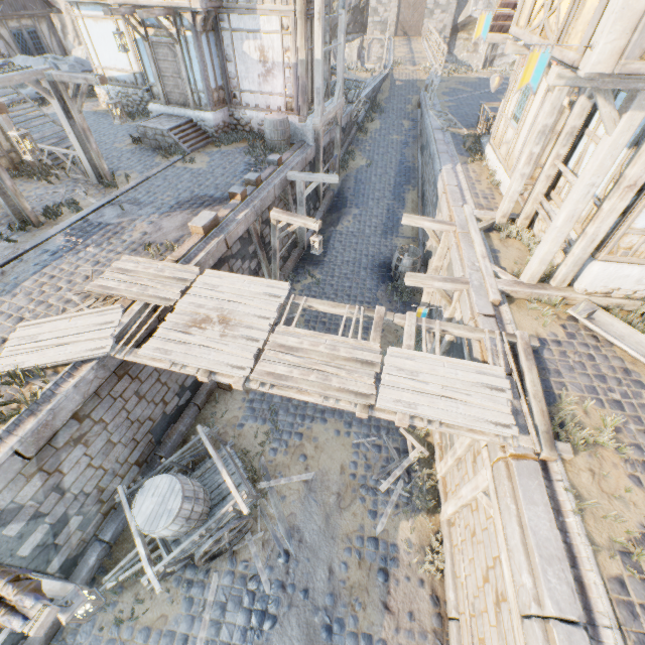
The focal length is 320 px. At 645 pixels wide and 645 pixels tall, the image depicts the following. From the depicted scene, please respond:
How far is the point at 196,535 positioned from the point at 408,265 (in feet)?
33.2

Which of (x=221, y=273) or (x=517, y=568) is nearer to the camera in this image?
(x=517, y=568)

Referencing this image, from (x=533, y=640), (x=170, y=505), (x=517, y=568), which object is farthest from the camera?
(x=170, y=505)

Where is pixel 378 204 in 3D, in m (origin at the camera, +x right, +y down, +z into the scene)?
(2.71, -5.74, 15.63)

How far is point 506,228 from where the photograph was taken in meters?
8.97

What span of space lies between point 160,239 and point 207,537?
6.99 m

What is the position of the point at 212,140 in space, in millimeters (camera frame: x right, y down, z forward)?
(-4571, -7536, 13359)

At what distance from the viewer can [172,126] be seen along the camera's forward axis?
12.4 m

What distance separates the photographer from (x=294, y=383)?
17.2ft

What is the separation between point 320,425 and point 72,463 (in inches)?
206

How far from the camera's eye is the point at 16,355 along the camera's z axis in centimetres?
582

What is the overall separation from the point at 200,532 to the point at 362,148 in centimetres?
1909

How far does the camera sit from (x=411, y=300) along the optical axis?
11805 mm

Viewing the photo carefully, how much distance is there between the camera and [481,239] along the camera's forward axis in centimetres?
823

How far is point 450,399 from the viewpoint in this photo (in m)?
5.11

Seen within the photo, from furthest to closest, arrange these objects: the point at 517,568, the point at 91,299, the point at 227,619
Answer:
the point at 91,299 > the point at 227,619 > the point at 517,568

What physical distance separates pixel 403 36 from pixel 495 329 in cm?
4426

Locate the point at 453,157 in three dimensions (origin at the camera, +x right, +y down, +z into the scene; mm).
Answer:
(5059, -6387, 12500)

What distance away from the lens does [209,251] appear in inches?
318

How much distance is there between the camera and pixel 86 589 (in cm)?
450

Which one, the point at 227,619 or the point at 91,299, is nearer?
the point at 227,619

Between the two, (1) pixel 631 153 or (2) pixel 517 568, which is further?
(1) pixel 631 153

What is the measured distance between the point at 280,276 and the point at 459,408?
8.53 metres
